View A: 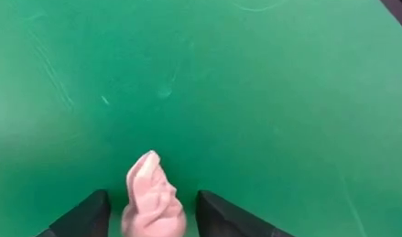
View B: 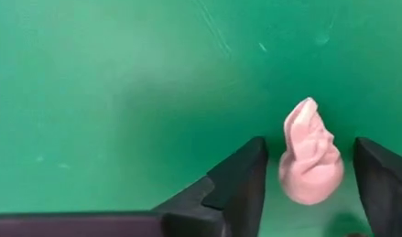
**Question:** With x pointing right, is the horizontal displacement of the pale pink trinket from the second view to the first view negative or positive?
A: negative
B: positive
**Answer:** A

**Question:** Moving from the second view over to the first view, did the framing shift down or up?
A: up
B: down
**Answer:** A

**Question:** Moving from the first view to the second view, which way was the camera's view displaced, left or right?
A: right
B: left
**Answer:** B

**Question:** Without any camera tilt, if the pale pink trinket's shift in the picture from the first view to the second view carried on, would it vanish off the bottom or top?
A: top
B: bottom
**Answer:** A

